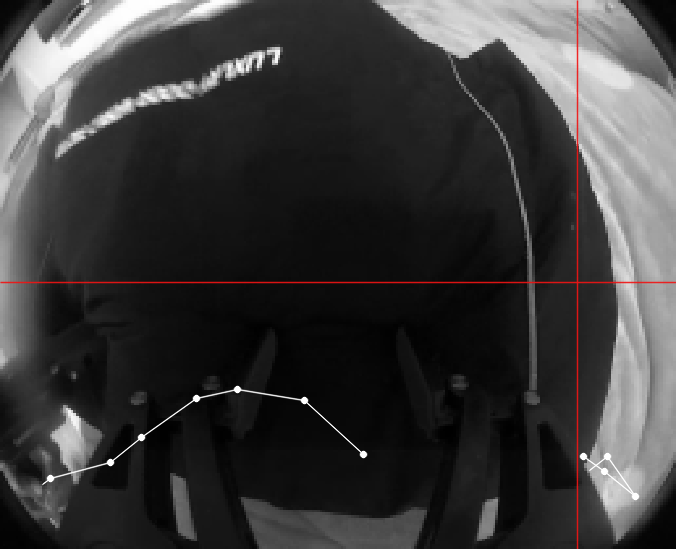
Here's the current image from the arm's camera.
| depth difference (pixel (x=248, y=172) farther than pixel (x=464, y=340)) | 0.03 meters. |
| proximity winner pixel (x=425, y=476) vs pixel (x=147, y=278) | Pixel (x=425, y=476). |
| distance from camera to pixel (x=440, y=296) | 0.12 meters. |
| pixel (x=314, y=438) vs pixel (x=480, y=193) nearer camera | Pixel (x=314, y=438). |
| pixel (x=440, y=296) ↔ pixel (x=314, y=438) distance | 0.09 meters. |
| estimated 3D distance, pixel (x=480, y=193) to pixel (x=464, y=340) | 0.08 meters. |
